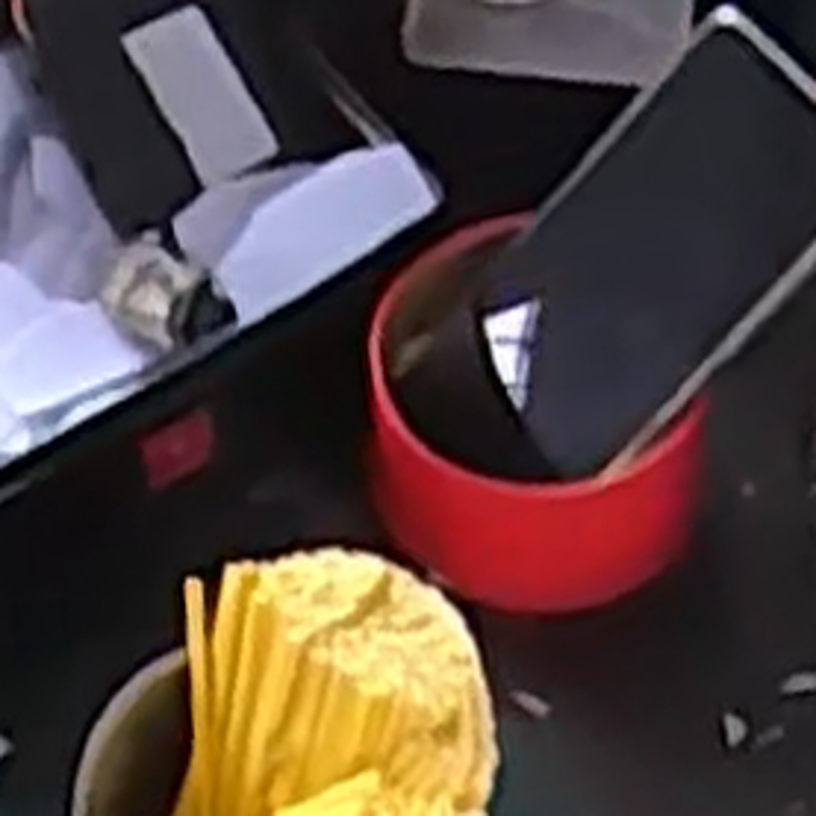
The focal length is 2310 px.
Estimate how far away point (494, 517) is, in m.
0.67
